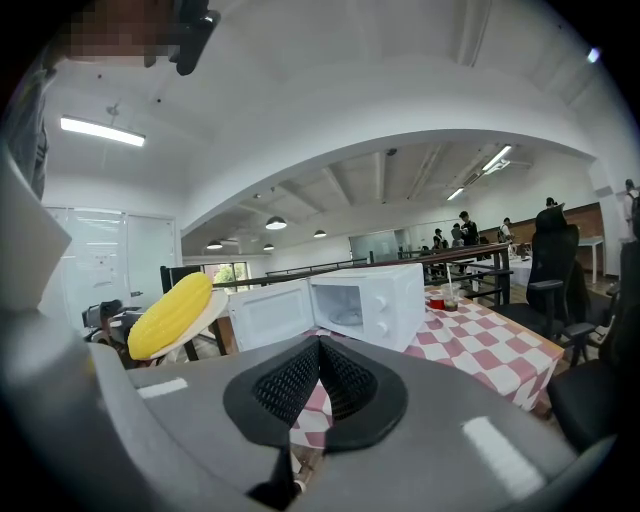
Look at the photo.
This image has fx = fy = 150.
I'd like the distance from the camera to the red cup seen at 438,301. Answer: From where the picture was taken, the red cup seen at 438,301 is about 64.1 cm away.
Is the spot at 295,302 nearer the camera than the spot at 345,136, or is it the reverse? Answer: Between the spot at 295,302 and the spot at 345,136, the one closer to the camera is the spot at 295,302.
If I'm looking through this camera, how far away is the microwave seen at 365,306? Answer: The depth of the microwave seen at 365,306 is 44.9 cm.
From where the camera stands, is the spot at 203,196 or the spot at 280,306 closer? Answer: Between the spot at 203,196 and the spot at 280,306, the one closer to the camera is the spot at 280,306.
Can you tell how far the spot at 278,298 is from the camera? Answer: The scene depth at the spot at 278,298 is 59.9 cm.
